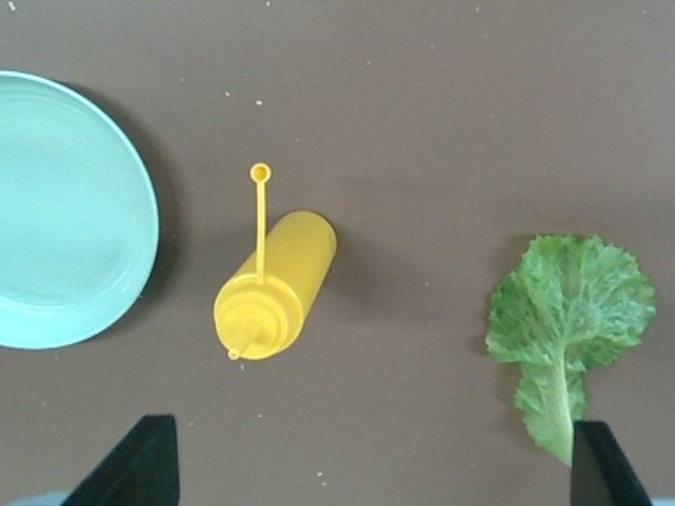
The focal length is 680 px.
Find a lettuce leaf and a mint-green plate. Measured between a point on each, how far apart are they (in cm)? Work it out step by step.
Lettuce leaf: at (578, 301), depth ≈ 48.1 cm
Mint-green plate: at (16, 209), depth ≈ 48.4 cm
Offset in the image plane ≈ 41.1 cm
Depth offset = 48.4 - 48.1 = 0.3 cm
Straight-line distance = sqrt(offset in the image plane^2 + depth offset^2) = sqrt(41.1^2 + 0.3^2) = 41.1 cm
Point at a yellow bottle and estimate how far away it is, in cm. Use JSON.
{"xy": [260, 310], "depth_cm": 34.1}
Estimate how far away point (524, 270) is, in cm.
47.4
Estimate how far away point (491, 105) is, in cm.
47.1
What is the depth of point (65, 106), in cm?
46.3
